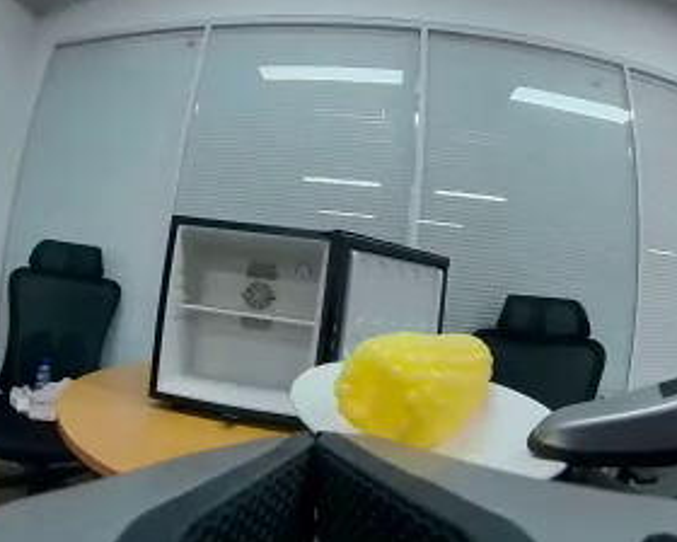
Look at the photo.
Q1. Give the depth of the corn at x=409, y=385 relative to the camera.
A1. around 0.15 m

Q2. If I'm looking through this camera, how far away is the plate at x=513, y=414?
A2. around 0.19 m

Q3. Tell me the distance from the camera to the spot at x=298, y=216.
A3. around 1.50 m

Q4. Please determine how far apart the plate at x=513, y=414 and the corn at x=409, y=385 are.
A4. around 0.08 m

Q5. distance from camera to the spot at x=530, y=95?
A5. around 1.50 m

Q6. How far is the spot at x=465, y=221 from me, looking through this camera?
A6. around 1.47 m

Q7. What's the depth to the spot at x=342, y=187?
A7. around 1.50 m

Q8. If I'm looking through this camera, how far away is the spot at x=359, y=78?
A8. around 1.54 m

